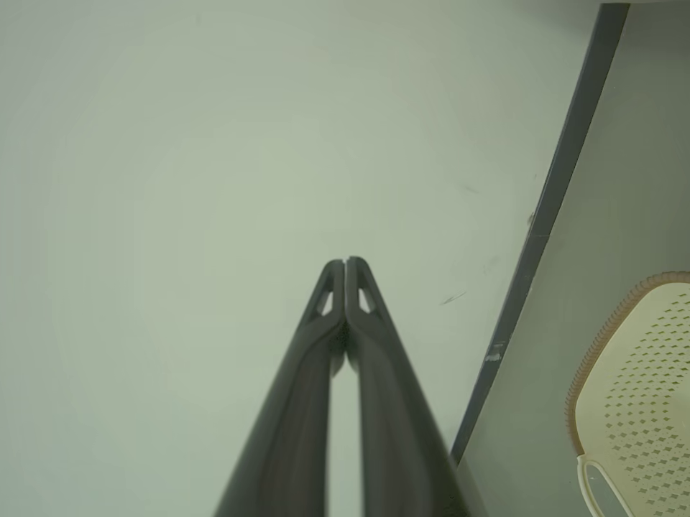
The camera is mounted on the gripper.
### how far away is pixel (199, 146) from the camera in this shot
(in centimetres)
About 51.5 centimetres from the camera.

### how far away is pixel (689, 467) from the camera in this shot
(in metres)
It's about 0.421 metres away.

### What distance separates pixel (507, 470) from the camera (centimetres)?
The depth is 88.8 centimetres.

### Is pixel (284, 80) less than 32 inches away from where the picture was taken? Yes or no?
yes

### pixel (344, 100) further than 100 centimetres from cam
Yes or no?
no

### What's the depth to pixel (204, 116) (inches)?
19.4 inches or so.

